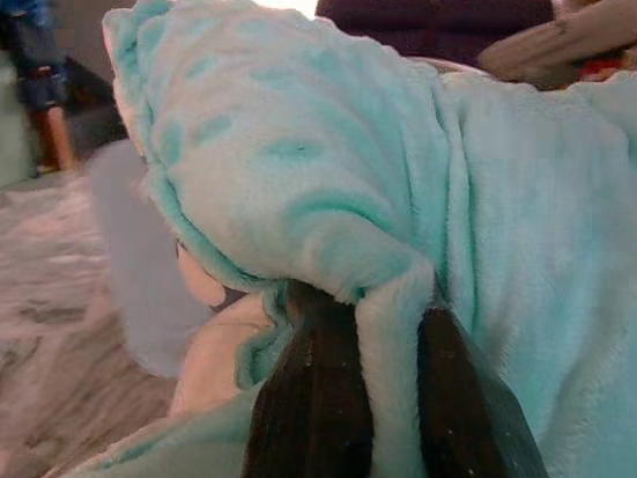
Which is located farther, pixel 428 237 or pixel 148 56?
pixel 148 56

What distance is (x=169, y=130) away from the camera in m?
0.102

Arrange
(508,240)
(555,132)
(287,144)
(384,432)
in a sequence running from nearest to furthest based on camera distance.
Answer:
(384,432)
(287,144)
(508,240)
(555,132)

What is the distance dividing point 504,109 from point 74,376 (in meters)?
1.132

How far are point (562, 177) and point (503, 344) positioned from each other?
0.159 feet

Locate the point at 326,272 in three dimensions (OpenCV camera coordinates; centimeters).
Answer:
(0.1, 0.5, 6.8)

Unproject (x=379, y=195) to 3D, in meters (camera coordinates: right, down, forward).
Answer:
(0.011, -0.008, 0.081)

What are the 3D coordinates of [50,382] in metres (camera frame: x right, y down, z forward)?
(-0.576, 0.309, 1.016)

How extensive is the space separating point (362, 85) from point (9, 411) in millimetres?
1114

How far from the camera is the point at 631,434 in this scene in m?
0.083

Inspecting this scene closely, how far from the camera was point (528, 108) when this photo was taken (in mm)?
126

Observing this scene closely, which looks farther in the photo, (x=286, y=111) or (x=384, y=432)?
(x=286, y=111)

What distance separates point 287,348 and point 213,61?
7.7cm

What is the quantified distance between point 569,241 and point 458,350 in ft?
0.193

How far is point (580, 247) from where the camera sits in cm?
10.4

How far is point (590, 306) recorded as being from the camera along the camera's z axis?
0.097m

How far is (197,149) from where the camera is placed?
91mm

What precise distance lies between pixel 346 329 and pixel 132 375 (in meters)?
1.093

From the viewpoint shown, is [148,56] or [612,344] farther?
[148,56]

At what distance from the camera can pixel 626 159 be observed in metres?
0.122

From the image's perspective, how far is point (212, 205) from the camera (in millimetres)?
82

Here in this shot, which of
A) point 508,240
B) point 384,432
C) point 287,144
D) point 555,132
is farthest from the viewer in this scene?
point 555,132

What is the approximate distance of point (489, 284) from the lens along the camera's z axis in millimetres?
98
